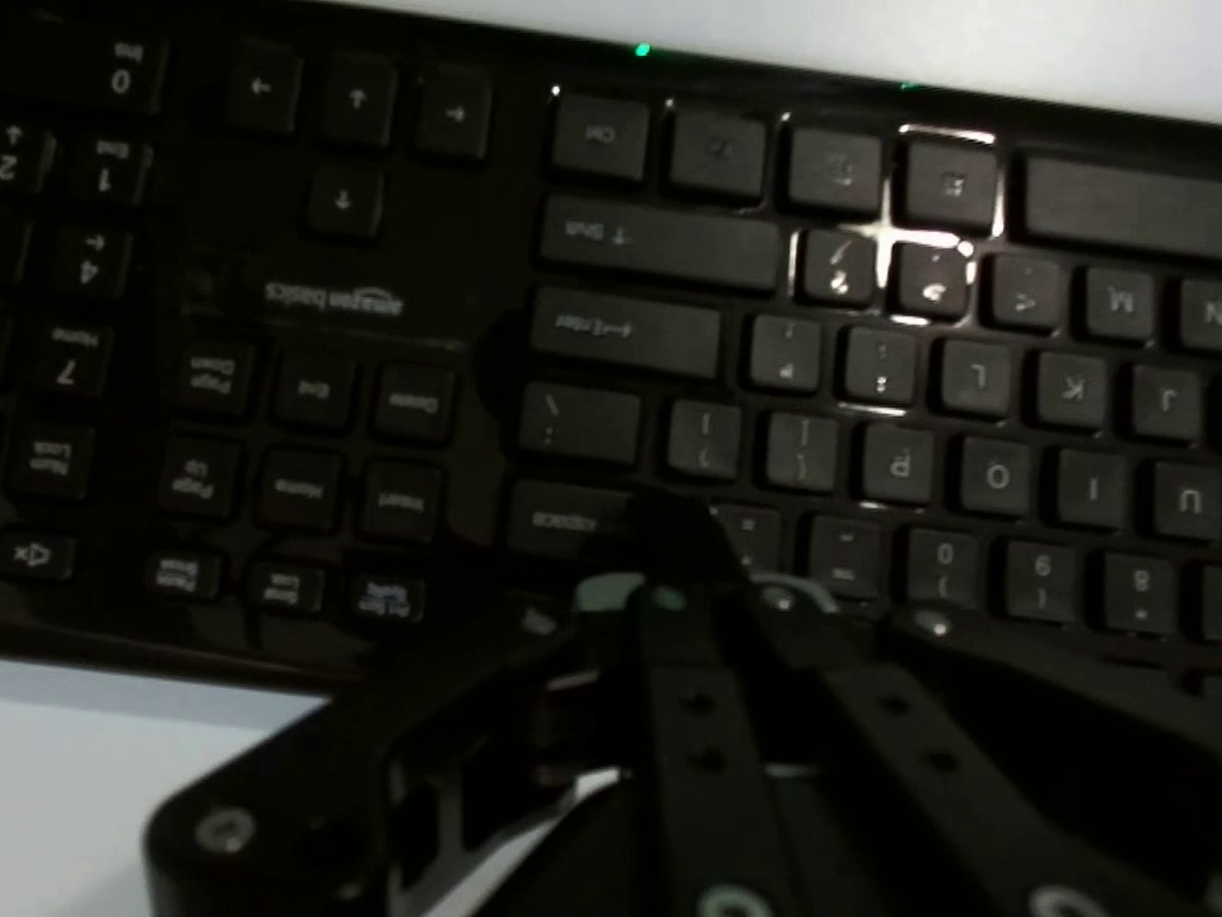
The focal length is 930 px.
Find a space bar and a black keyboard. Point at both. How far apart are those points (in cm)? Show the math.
Space bar: pixel (1104, 205), depth ≈ 18.7 cm
Black keyboard: pixel (222, 310), depth ≈ 17.9 cm
Difference across the image ≈ 17.5 cm
Depth difference = 18.7 − 17.9 = 0.8 cm
Distance = √(difference across the image² + depth difference²) = √(17.5² + 0.8²) = 17.5 cm
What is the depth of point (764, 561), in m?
0.17
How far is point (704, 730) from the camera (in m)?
0.09
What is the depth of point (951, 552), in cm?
17.6
